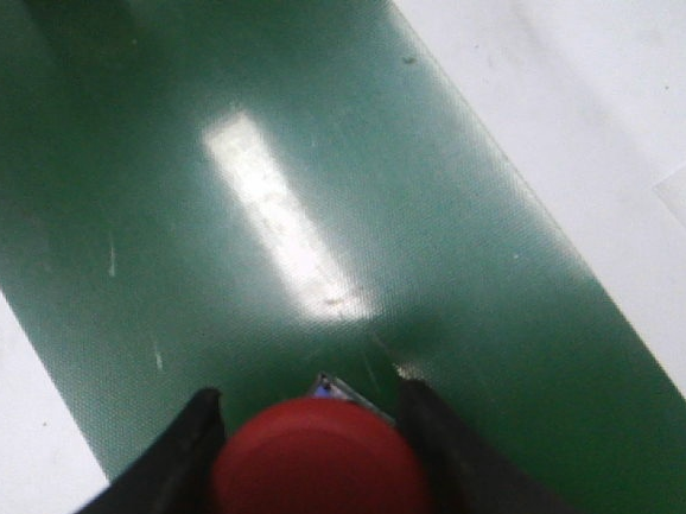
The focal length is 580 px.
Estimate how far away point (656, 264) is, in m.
0.234
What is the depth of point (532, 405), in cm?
16.2
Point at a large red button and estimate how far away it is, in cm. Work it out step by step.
Location: (321, 486)
Opposite edges: (211, 483), (426, 483)
Apparent span = 426 - 211 = 215 px
True span ≈ 3.3 cm
Depth = focal length * true span / apparent span = 580 * 3.3 / 215 = 8.9 cm
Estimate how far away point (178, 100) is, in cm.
18.1
